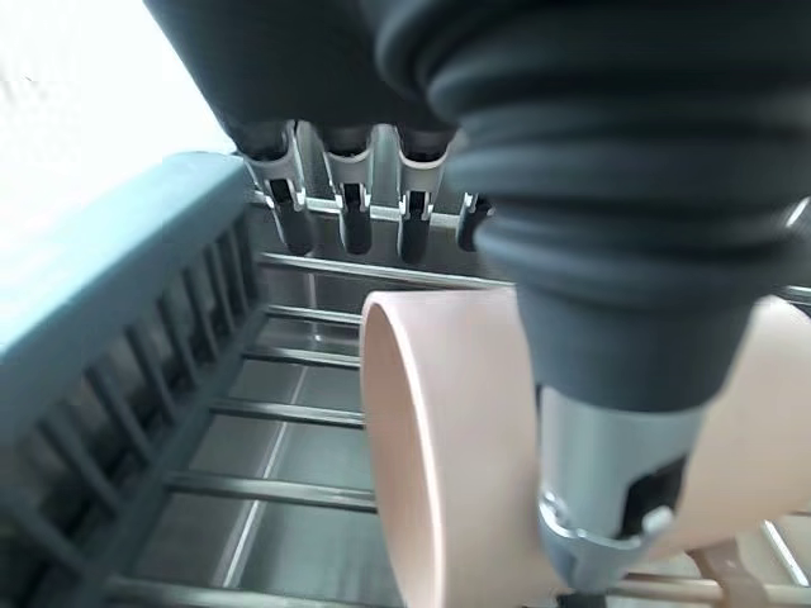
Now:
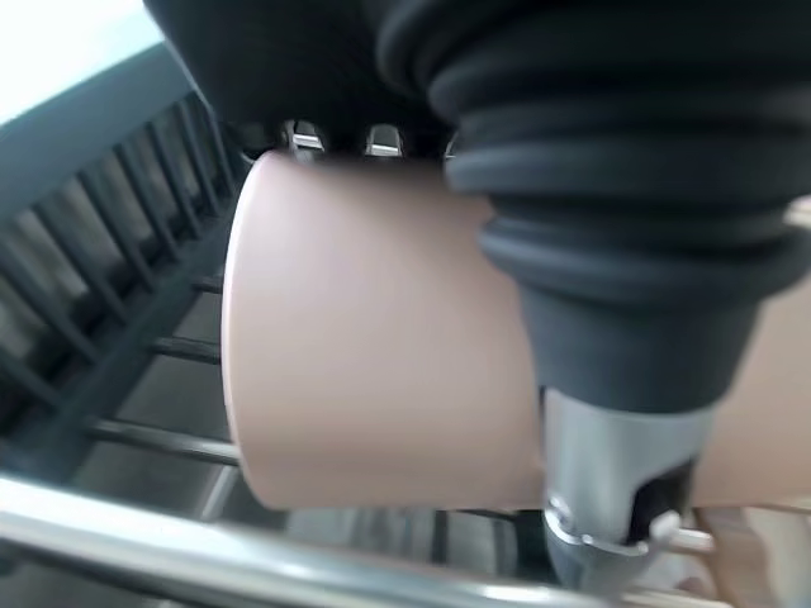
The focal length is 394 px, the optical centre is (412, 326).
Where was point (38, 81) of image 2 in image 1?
[100, 237]
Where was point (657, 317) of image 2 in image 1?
on the gripper
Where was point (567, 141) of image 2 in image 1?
on the gripper
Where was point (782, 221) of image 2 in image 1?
on the gripper
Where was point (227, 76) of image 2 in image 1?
on the gripper
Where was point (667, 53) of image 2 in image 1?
on the gripper
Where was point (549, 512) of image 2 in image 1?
on the gripper
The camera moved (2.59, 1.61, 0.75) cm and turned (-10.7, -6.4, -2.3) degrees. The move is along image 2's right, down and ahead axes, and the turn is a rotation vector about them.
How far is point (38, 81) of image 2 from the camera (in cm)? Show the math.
Same point in image 1: (100, 237)
Lens distortion: small
With the camera's turn undone = (100, 237) rotated by (10.7, 6.4, 2.3) degrees = (155, 154)
Parallax in x = 155 - 38 = 117 px
Pixels from centre = 155 - 412 = -257 px
Depth = (focal length · move right - pixels from centre · move ahead) / parallax = (394 · 2.59 - (-257) · 0.75) / 117 = (1020.46 - (-192.75)) / 117 = 1213.21 / 117 = 10.4 cm
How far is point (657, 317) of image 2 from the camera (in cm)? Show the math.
Same point in image 1: it moves with the camera, so can't triangulate
Depth by eye ≈ 4.8 cm
